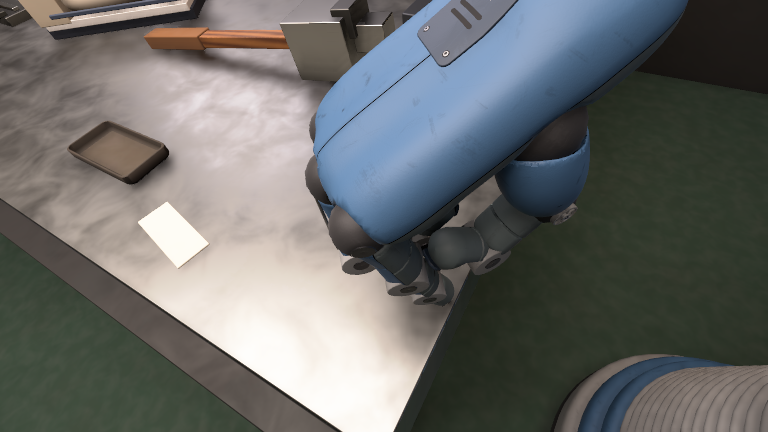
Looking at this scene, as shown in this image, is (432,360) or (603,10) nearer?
(603,10)

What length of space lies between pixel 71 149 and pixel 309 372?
48.6 centimetres

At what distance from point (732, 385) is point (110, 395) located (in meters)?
1.479

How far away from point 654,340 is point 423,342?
1044mm

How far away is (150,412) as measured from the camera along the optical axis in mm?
1043

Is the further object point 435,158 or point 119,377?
point 119,377

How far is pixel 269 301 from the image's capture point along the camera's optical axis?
0.354 meters

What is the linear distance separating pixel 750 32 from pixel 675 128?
45.4 centimetres

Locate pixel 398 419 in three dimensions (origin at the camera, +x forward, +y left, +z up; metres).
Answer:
(0.283, -0.011, -0.159)

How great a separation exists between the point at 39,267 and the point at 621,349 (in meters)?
2.046

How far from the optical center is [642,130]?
151.0 cm

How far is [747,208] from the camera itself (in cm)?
124.2

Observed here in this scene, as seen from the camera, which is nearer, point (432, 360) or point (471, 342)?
point (432, 360)

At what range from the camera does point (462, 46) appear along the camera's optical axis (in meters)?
0.145

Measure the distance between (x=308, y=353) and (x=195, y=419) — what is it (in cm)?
95.4

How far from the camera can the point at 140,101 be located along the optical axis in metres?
0.593

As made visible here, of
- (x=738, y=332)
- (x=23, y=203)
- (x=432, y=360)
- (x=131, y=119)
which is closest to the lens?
(x=432, y=360)

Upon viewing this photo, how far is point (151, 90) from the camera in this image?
0.609 m

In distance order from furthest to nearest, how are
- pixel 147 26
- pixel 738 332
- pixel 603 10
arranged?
1. pixel 738 332
2. pixel 147 26
3. pixel 603 10

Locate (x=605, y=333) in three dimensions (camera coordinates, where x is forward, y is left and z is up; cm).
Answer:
(104.6, -64.1, -34.0)

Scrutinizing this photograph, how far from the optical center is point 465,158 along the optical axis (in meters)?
0.140

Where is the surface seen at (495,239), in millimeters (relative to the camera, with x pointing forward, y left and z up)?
(229, -71, -15)

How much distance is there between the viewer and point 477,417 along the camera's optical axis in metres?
0.953
